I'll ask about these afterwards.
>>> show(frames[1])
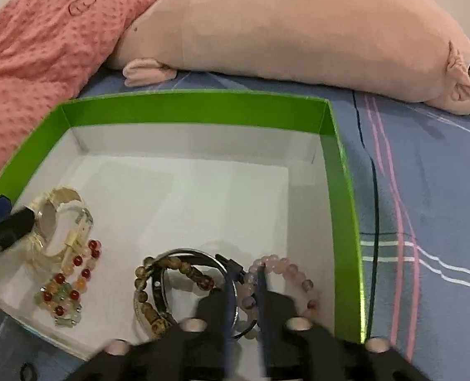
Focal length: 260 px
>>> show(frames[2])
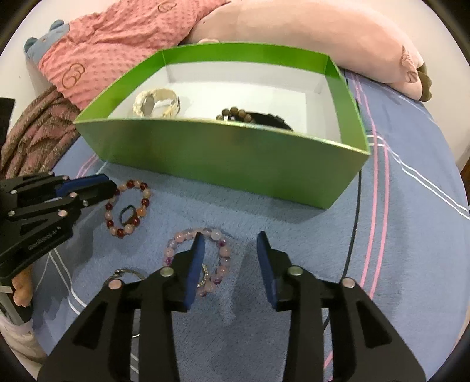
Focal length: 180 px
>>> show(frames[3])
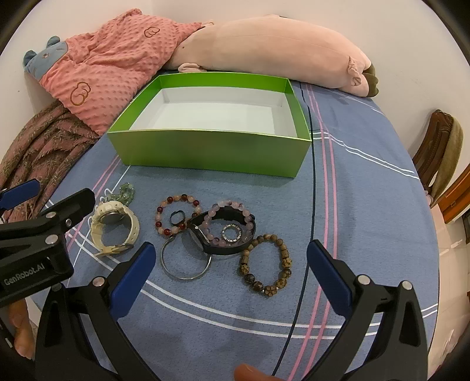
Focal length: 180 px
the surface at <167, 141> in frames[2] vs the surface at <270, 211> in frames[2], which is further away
The surface at <270, 211> in frames[2].
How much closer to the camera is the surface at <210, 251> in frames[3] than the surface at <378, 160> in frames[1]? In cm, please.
7.4 cm.
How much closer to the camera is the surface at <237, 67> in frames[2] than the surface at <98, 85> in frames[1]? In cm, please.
16.3 cm.
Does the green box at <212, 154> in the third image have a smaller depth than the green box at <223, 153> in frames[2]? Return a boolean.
False
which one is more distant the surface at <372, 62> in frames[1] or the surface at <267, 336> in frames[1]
The surface at <372, 62> in frames[1].
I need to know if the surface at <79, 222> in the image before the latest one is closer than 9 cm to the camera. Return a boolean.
False
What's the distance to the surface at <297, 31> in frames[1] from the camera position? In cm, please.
28.3 cm.
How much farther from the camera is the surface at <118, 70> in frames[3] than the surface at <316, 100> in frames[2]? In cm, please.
10.9 cm.
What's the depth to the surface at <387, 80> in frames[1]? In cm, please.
29.8 cm.
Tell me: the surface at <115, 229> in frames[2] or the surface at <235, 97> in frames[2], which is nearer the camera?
The surface at <115, 229> in frames[2].
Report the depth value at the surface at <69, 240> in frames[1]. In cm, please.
17.0 cm.
